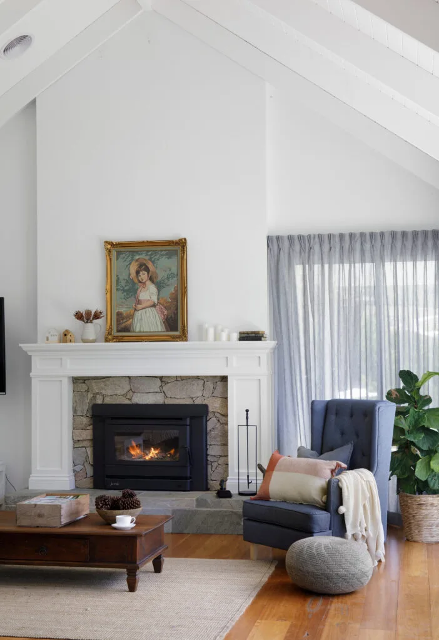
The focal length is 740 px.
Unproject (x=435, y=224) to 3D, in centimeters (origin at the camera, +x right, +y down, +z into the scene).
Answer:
(186, -83, 636)

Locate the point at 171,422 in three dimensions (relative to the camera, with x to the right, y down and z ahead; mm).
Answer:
(-411, 883, 6336)

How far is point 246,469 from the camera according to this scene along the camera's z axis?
6.20 meters

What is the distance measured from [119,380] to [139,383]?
192 mm

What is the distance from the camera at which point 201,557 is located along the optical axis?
195 inches

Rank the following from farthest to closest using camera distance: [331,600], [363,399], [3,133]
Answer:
1. [3,133]
2. [363,399]
3. [331,600]

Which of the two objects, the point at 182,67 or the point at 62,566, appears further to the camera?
the point at 182,67

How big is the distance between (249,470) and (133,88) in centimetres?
354

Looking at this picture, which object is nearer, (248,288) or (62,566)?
(62,566)

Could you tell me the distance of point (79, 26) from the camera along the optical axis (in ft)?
20.6

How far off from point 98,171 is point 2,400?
2.29 m

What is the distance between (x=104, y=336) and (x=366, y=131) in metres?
2.87

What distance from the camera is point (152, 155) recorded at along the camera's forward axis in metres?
6.59

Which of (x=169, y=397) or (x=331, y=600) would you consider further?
(x=169, y=397)

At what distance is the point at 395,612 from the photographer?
3.75m

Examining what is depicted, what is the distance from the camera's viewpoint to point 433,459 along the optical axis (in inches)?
210

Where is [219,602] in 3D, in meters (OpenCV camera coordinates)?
(0.00, 1.51, 3.93)

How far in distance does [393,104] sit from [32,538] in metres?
3.75

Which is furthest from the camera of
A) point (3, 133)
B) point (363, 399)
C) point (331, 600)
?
point (3, 133)

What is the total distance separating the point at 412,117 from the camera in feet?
17.0

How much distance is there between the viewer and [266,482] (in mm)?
4887

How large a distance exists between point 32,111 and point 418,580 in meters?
5.22

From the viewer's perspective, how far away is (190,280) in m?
6.45
